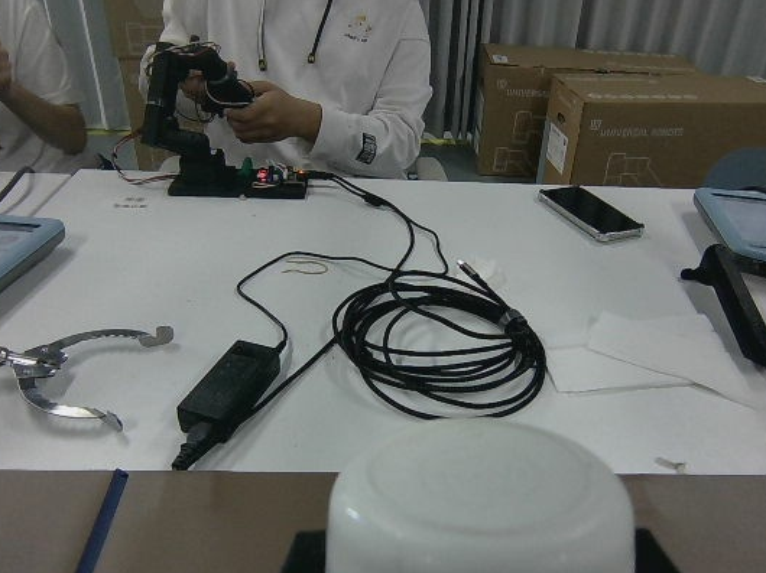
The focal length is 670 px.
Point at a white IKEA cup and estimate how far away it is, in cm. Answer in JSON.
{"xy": [480, 537], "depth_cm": 11.3}
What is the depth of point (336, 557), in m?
0.12
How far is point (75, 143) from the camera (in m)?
1.34
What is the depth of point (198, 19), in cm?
130.7
